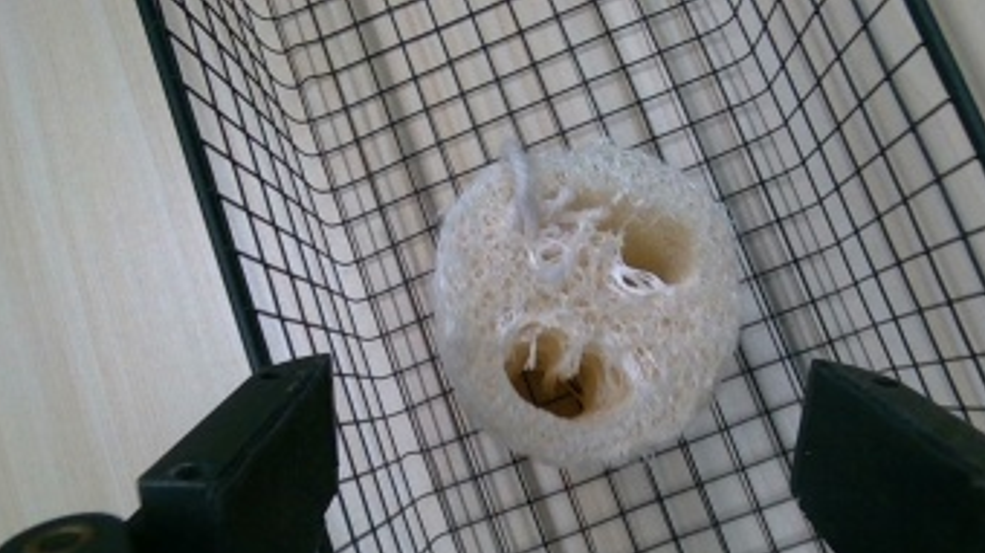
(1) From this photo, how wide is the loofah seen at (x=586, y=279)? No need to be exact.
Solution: Roughly 58 mm.
